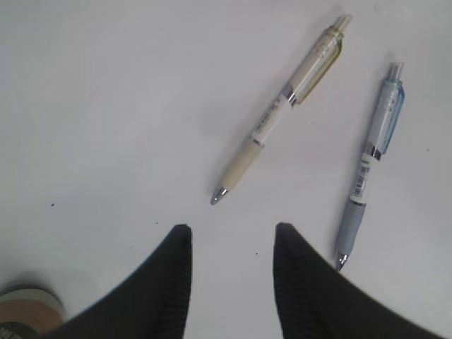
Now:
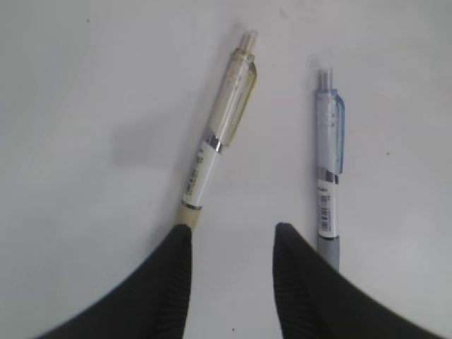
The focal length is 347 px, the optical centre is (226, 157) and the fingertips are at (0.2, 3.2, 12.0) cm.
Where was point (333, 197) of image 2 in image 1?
[372, 171]
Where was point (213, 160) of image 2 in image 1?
[285, 111]
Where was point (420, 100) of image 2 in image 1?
out of view
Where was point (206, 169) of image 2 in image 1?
[277, 116]
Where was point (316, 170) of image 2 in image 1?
[364, 144]
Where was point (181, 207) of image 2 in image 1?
[249, 141]
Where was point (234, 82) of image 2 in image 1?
[322, 52]
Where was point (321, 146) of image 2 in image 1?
[375, 125]
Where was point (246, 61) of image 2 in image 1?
[337, 37]
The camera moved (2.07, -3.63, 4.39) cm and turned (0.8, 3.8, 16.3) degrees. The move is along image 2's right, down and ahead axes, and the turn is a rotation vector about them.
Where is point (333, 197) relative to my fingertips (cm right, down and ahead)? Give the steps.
In image 1: (372, 171)
Lens distortion: small
Corrected for the turn = (372, 171) rotated by (-0.8, -3.8, -16.3) degrees = (345, 138)
Shift in y = 138 - 197 = -59 px
Pixels from centre = 138 - 157 = -19 px
Depth = (focal length × move down - pixels from centre × move ahead) / shift = (347 × (-3.63) - (-19) × 4.39) / (-59) = (-1259.61 - (-83.41)) / (-59) = -1176.2 / (-59) = 19.9 cm
Right of the camera = (x - centre x) × depth / focal length = (333 - 226) × 19.9 / 347 = 6.1 cm
Down from the camera = (y - centre y) × depth / focal length = (197 - 157) × 19.9 / 347 = 2.3 cm
Offset = (right, down, depth) - fingertips = (6.1, 2.3, 19.9) - (0.2, 3.2, 12.0) = (5.9, -0.9, 7.9) cm
Between the fingers? no
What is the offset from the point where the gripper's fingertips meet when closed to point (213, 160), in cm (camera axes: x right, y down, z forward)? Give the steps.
In image 1: (285, 111)
Lens distortion: small
Corrected for the turn = (285, 111) rotated by (-0.8, -3.8, -16.3) degrees = (247, 105)
Shift in y = 105 - 160 = -55 px
Pixels from centre = 105 - 157 = -52 px
Depth = (focal length × move down - pixels from centre × move ahead) / shift = (347 × (-3.63) - (-52) × 4.39) / (-55) = (-1259.61 - (-228.28)) / (-55) = -1031.33 / (-55) = 18.8 cm
Right of the camera = (x - centre x) × depth / focal length = (213 - 226) × 18.8 / 347 = -0.7 cm
Down from the camera = (y - centre y) × depth / focal length = (160 - 157) × 18.8 / 347 = 0.2 cm
Offset = (right, down, depth) - fingertips = (-0.7, 0.2, 18.8) - (0.2, 3.2, 12.0) = (-0.9, -3.0, 6.8) cm
Between the fingers? no
